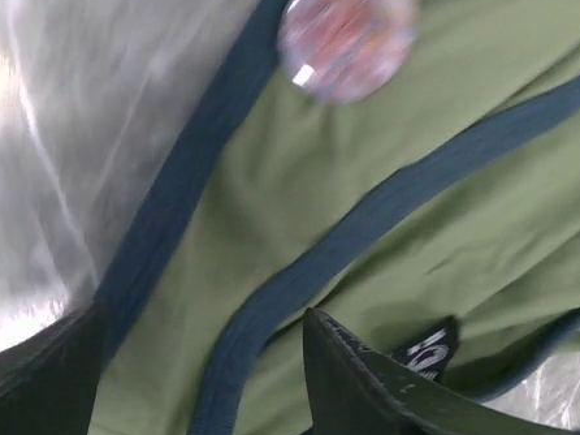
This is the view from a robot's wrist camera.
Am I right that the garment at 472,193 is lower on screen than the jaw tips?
no
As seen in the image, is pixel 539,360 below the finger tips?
yes
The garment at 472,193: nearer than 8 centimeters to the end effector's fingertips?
no
